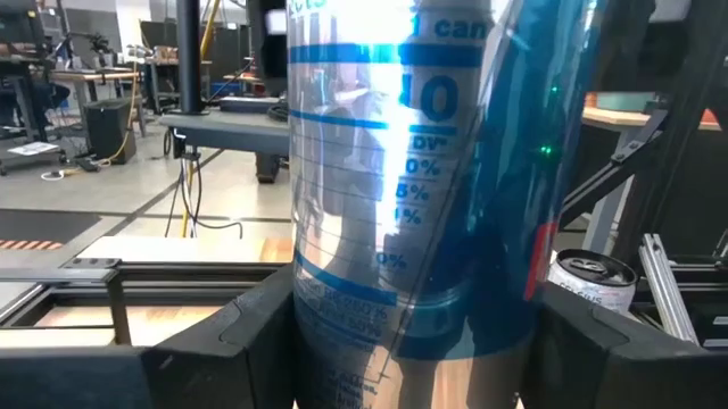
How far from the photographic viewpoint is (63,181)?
299.0 cm

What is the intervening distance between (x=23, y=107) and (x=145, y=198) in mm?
1712

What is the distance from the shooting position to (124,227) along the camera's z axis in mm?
2384

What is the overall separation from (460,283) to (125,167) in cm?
409.6

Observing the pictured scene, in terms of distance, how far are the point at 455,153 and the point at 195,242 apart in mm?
584

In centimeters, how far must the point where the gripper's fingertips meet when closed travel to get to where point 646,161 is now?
46.9

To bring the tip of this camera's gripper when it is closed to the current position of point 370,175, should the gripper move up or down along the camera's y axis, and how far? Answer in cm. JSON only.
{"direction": "up", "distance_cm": 2.4}

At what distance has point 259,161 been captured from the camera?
134.56 inches

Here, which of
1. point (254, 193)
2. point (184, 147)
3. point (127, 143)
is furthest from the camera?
point (127, 143)

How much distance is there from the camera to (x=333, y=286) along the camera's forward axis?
67mm

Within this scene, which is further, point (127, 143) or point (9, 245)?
point (127, 143)

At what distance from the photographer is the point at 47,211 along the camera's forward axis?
97.90 inches

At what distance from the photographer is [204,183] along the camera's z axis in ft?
10.614

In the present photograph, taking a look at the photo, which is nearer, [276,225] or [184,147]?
[184,147]

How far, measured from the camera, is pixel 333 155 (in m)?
0.061

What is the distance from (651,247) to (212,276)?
22.18 inches

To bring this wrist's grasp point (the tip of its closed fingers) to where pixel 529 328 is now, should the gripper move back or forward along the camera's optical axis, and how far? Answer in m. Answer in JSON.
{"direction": "back", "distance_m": 0.038}

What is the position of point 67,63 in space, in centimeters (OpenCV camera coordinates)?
(-305.2, -148.1, 371.5)

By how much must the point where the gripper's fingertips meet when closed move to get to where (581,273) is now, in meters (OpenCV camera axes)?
(0.147, 0.029, 0.159)

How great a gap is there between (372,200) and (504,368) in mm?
43

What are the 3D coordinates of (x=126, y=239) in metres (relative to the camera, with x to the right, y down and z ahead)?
(-0.370, 0.048, 0.563)

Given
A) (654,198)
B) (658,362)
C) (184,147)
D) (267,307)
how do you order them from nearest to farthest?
(658,362) < (267,307) < (654,198) < (184,147)

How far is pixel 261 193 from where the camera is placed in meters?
3.125

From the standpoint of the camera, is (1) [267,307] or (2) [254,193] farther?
(2) [254,193]

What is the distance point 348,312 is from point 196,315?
41.6 centimetres

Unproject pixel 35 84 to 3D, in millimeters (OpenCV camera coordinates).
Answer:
(-3017, -1126, 3323)

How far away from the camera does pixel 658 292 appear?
1.469 ft
